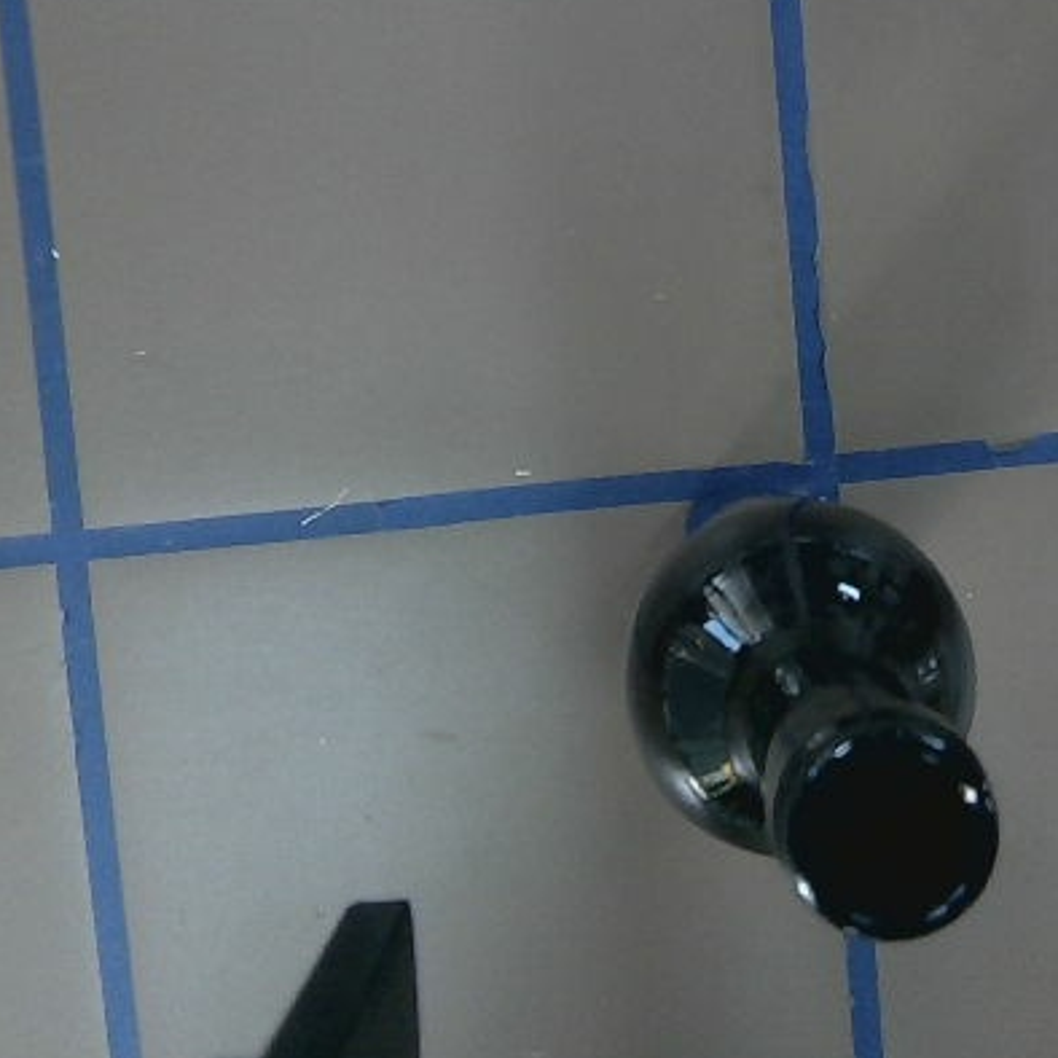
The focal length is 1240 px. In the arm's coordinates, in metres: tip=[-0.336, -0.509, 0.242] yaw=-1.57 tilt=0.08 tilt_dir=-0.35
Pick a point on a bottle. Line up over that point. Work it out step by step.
Bottle: pixel (798, 651)
Spot straight below the gripper: (745, 775)
Gap right in the picture ~ 0.009 m
Gap up in the picture ~ 0.026 m
Picture right, in the arm's axes = (cos(yaw), sin(yaw)) = (cos(-1.57), sin(-1.57)) = (0.001, -1.000)
Picture up, in the arm's axes = (-sin(yaw), cos(yaw)) = (1.000, 0.001)
Move = gap right * picture right + gap up * picture up = 0.009 * (0.001, -1.000) + 0.026 * (1.000, 0.001) = (0.026, -0.009) m
New position = tip + move = (-0.336, -0.509) + (0.026, -0.009) = (-0.310, -0.518) m
Length of the move = sqrt(0.026**2 + (-0.009)**2) = 0.028 m
Lined up before the move (within 0.02 m)? 0.028 >= 0.02, so no
